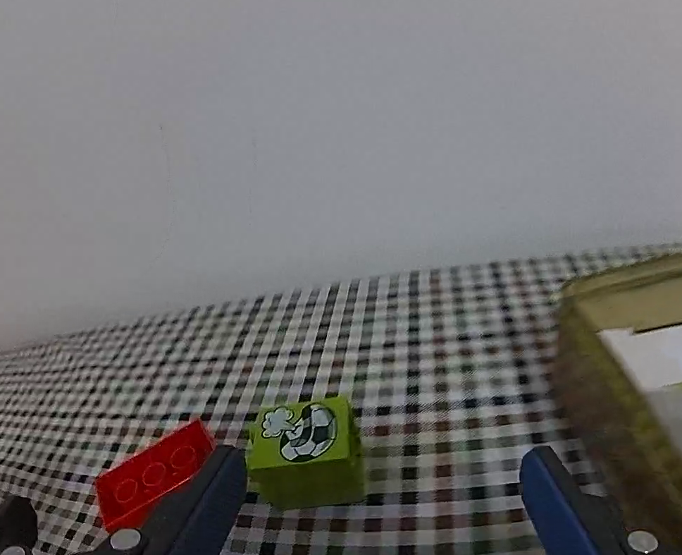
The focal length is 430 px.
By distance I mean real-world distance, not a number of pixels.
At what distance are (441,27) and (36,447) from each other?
19.74 inches

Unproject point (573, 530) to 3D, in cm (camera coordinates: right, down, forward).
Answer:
(4.8, 5.2, 7.0)

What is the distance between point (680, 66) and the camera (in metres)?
0.28

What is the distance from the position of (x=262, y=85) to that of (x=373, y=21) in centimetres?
10.5

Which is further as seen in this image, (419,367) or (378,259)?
(378,259)

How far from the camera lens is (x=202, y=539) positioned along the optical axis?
0.08 metres

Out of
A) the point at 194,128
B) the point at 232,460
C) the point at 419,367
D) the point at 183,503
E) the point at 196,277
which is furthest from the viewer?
the point at 196,277

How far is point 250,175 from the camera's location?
0.38 metres

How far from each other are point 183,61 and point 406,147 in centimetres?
21.0

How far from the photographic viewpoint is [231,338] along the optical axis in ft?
1.24

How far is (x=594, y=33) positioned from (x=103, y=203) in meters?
0.49

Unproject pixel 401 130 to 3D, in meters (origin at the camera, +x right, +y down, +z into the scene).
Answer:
(0.048, -0.124, 0.351)

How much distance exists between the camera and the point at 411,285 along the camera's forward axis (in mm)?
383

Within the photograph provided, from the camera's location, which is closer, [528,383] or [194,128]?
[528,383]

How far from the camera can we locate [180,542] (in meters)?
0.07

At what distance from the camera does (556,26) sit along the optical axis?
289 millimetres

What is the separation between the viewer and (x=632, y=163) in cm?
33.5

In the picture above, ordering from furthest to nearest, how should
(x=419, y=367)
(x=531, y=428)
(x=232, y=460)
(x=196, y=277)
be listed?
(x=196, y=277) → (x=419, y=367) → (x=531, y=428) → (x=232, y=460)

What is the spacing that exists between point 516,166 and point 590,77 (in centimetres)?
10.9

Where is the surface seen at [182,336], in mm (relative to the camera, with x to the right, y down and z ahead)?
(-153, 53, 399)

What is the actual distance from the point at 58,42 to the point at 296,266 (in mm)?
344

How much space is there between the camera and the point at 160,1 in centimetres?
30.2

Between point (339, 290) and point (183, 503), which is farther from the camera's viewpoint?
point (339, 290)
